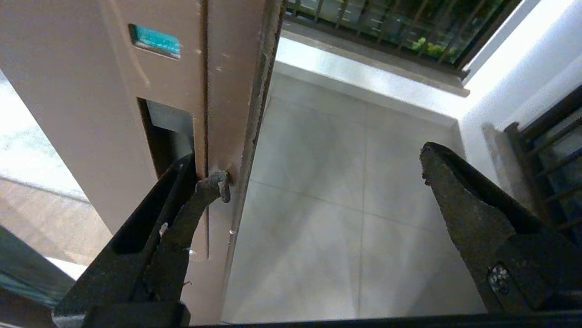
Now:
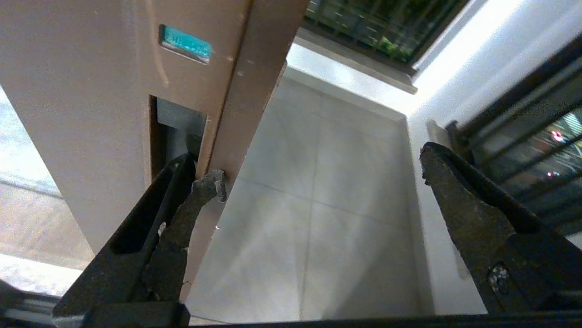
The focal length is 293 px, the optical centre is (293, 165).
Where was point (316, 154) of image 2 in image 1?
[364, 164]
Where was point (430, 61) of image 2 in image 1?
[483, 62]
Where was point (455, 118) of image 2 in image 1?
[516, 120]
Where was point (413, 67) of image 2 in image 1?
[464, 69]
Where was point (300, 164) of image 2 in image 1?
[349, 175]
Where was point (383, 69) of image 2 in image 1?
[430, 73]
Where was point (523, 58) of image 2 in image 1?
out of view
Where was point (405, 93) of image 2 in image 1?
[456, 97]
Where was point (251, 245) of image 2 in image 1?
[304, 258]
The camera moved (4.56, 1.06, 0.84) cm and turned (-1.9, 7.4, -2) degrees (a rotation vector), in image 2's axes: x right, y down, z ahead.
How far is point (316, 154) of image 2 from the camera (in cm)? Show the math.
Match in image 1: (364, 164)
Lens distortion: small
With the camera's turn undone = (364, 164) rotated by (1.9, -7.4, 2) degrees = (325, 156)
Shift in x = 325 − 316 = 9 px, too small to triangulate
Depth ≈ 141.3 cm
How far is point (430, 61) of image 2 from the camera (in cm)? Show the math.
Match in image 1: (483, 62)
Lens distortion: small
With the camera's turn undone = (483, 62) rotated by (1.9, -7.4, 2) degrees = (438, 64)
Shift in x = 438 − 430 = 8 px, too small to triangulate
Depth ≈ 157.0 cm
